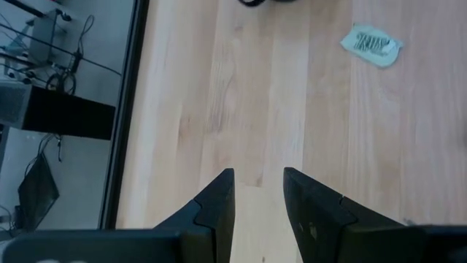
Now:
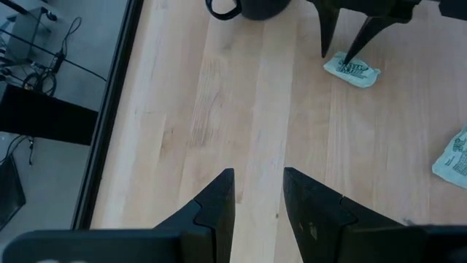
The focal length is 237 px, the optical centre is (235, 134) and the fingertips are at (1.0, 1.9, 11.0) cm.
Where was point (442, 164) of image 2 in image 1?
out of view
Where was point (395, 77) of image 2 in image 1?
[421, 47]
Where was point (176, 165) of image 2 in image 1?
[194, 151]
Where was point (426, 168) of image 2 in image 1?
[461, 141]
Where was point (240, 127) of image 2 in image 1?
[256, 110]
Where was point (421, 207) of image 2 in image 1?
[455, 183]
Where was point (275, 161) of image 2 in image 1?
[294, 142]
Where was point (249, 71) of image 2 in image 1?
[264, 52]
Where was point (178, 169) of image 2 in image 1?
[197, 155]
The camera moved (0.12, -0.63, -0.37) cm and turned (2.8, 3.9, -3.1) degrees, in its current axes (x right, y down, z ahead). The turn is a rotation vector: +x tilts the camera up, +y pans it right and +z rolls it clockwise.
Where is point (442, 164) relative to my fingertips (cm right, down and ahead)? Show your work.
Same point in image 1: out of view, so can't triangulate
Depth ≈ 21.8 cm
Right of the camera ≈ 19.3 cm
Down from the camera ≈ 2.8 cm
From the fingertips = (right, down, depth) - fingertips = (19.3, 2.8, 21.8) - (1.0, 1.9, 11.0) = (18.3, 0.9, 10.8) cm
Would closing now pinch that exact spot? no
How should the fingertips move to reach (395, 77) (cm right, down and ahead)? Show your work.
Same point in image 1: (421, 47)
Lens distortion: small
Without the rotation = (421, 47) rotated by (-2.8, -3.9, 3.1) degrees = (397, 73)
Disparity in y = 73 - 77 = -4 px, too small to triangulate
Depth ≈ 25.7 cm
Right of the camera ≈ 17.6 cm
Down from the camera ≈ -6.3 cm
From the fingertips = (right, down, depth) - fingertips = (17.6, -6.3, 25.7) - (1.0, 1.9, 11.0) = (16.6, -8.2, 14.7) cm
Would closing now pinch that exact spot? no
